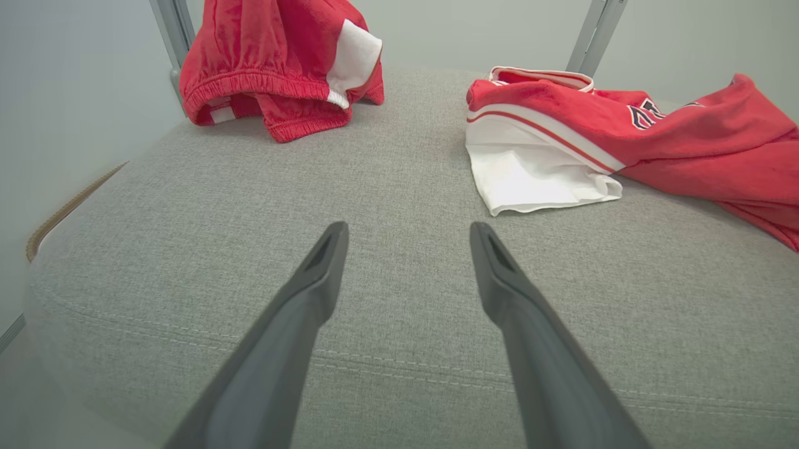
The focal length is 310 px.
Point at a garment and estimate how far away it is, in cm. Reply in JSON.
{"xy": [281, 64], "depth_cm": 25.5}
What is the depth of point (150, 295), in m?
0.19
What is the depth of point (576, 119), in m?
0.23
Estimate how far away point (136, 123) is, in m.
0.61
